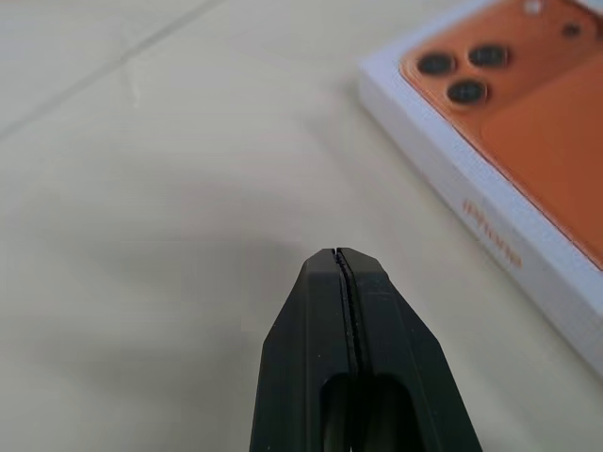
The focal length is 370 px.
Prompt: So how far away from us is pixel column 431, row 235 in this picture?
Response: 4.9 inches.

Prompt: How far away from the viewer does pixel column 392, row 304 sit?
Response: 2.7 inches.

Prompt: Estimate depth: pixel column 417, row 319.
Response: 2.6 inches.

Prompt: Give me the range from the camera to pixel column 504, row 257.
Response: 4.3 inches.

